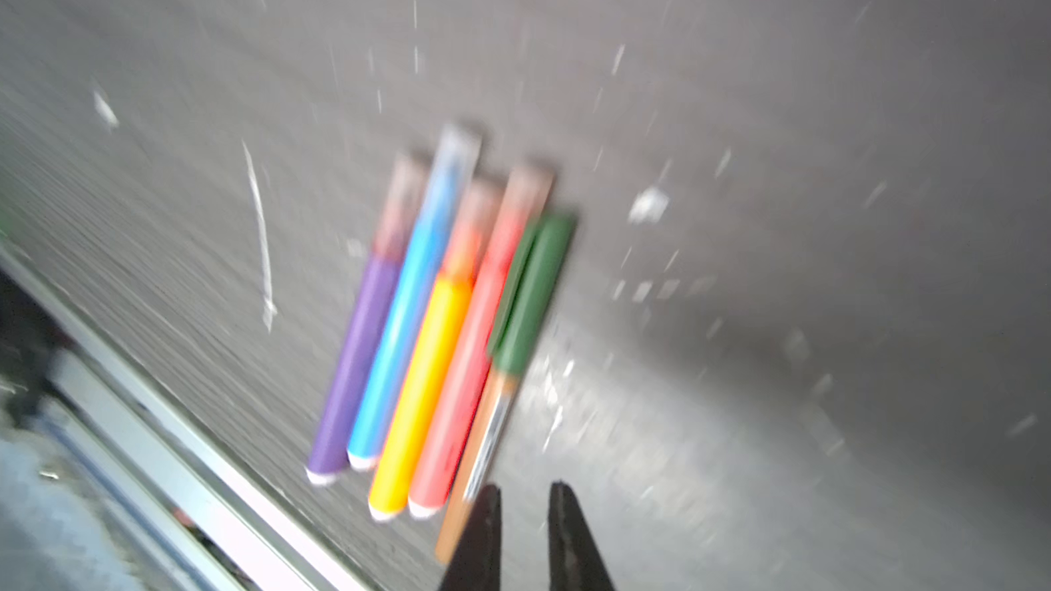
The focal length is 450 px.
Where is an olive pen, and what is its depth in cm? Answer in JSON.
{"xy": [546, 241], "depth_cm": 15.7}
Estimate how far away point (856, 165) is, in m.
0.140
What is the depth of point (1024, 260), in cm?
12.8
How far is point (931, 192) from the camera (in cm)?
13.4
